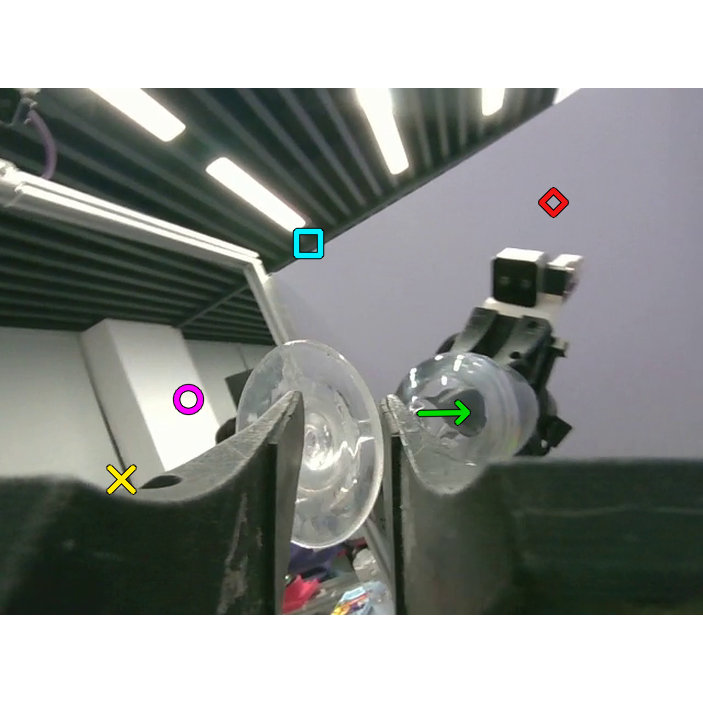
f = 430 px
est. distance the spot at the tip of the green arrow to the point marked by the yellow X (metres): 3.58
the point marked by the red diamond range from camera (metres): 0.78
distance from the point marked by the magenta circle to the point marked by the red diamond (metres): 3.47
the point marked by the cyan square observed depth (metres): 3.85
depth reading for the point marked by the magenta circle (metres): 3.66
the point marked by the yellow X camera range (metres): 3.16
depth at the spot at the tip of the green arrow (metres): 0.22
